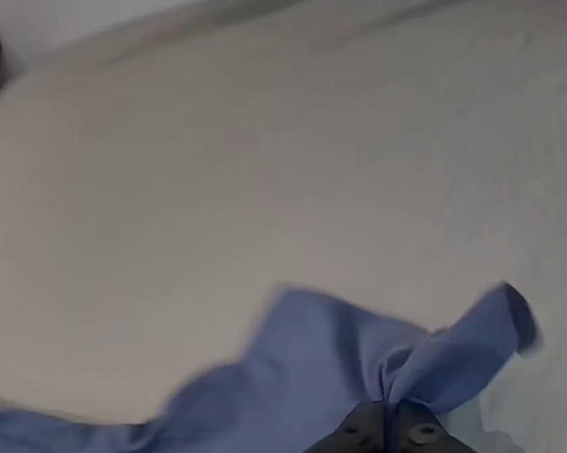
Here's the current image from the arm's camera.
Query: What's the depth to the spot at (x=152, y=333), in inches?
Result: Approximately 10.0 inches
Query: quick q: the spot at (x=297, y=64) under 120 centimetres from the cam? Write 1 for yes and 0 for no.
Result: 1
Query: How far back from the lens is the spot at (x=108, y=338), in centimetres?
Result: Approximately 26.1 centimetres
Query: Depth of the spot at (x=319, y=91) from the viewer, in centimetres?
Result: Approximately 43.6 centimetres
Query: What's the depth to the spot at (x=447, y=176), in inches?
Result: Approximately 11.4 inches
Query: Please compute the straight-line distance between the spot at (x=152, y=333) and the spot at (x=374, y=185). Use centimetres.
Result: Approximately 20.0 centimetres
